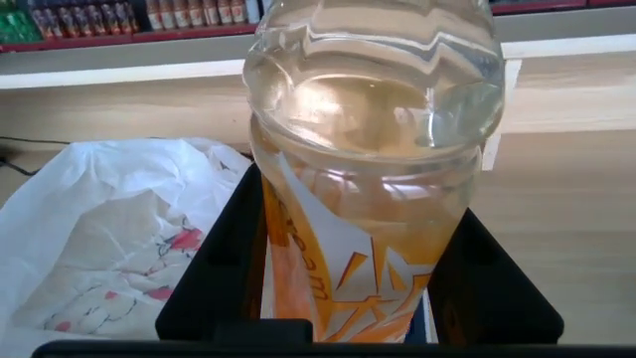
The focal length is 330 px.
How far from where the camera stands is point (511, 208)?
1.307 ft

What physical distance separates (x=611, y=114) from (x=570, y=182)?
172 millimetres

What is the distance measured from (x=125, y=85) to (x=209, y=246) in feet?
1.823

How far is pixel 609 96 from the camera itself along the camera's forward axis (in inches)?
18.89

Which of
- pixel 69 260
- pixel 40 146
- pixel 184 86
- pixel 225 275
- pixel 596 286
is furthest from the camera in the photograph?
pixel 40 146

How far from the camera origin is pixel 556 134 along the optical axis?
1.698 ft

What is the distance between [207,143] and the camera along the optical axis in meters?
0.408

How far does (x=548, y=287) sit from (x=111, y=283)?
17.52 inches

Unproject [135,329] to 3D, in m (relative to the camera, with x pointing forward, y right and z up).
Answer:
(0.305, -0.170, -0.144)

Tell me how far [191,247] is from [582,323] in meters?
0.395

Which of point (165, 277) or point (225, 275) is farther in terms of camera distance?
point (165, 277)

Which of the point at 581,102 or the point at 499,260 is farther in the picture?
the point at 581,102

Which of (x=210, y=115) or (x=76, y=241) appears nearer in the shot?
(x=76, y=241)

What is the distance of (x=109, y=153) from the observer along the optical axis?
0.381 meters

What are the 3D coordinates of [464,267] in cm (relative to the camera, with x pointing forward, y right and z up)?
(7.9, 3.6, -2.2)

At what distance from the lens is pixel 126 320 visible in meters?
0.313

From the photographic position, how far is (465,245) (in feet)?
0.287

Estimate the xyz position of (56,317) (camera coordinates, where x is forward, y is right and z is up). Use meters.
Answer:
(0.320, -0.257, -0.139)

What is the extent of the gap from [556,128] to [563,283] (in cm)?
31.1

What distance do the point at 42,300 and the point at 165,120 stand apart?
32.5 centimetres

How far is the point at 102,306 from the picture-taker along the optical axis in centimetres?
32.9

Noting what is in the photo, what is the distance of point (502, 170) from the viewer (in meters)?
0.458

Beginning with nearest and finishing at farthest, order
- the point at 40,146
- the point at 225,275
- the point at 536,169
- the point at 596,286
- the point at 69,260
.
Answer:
the point at 225,275, the point at 596,286, the point at 69,260, the point at 536,169, the point at 40,146
